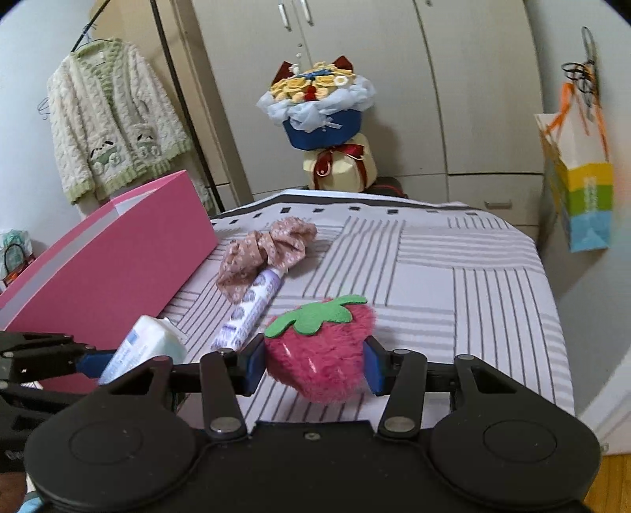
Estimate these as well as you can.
Prompt: How far away from the viewer does the spot at [163, 390] sit? I need it in inches.
Response: 2.7 in

Prompt: Work out how far the spot at [309, 45] is from the camera's viewpoint. I need it in inches.
Response: 27.0 in

Prompt: Distance of the spot at [113, 156] from the lens? I need it in inches.
Response: 32.3 in

Prompt: Report the depth value at the spot at [198, 32]. I need it in inches.
Response: 34.0 in

